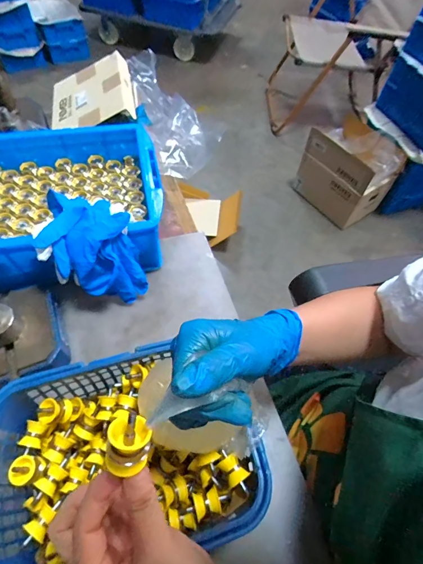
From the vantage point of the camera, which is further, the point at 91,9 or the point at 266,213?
the point at 91,9

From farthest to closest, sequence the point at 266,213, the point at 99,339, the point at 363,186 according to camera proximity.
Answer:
the point at 266,213, the point at 363,186, the point at 99,339

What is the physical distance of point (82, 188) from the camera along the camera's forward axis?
53.7cm

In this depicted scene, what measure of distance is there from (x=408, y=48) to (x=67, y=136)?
109.0 centimetres

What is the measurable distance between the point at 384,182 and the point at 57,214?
1.173 metres

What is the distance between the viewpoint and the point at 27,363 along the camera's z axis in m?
0.400

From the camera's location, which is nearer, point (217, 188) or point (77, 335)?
point (77, 335)

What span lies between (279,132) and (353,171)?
1.960 feet

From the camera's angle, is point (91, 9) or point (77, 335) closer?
point (77, 335)

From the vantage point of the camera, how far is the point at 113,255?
16.84 inches

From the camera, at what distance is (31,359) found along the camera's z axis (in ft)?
1.321

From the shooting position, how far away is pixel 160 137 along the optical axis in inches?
28.47

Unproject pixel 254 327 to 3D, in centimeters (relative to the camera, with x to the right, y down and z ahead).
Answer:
(3.4, 3.6, 25.9)

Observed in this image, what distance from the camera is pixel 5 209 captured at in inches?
19.62

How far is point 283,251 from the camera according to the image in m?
1.279

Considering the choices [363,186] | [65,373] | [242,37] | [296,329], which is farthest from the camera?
[242,37]

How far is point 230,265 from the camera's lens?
4.050 feet

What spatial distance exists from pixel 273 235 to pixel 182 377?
1175 mm

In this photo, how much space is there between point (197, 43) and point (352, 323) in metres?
2.215

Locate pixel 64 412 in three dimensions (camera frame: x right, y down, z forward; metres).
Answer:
(-0.158, 0.140, 0.353)

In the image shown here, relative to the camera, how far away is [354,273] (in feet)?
1.829

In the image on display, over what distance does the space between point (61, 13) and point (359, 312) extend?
2.196 meters

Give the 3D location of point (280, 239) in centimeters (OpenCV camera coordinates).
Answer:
(27.4, -16.9, 130.1)
